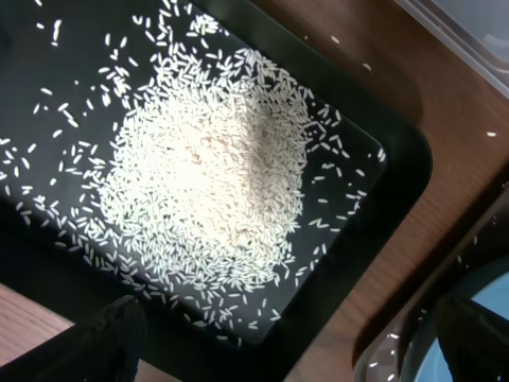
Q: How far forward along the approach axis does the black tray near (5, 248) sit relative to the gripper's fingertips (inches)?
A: 3.4 inches.
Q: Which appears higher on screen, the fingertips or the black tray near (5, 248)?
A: The black tray near (5, 248).
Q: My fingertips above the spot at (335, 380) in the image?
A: Yes.
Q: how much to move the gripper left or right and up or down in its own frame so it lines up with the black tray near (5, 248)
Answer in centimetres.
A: 15.8 centimetres left, 4.1 centimetres down.
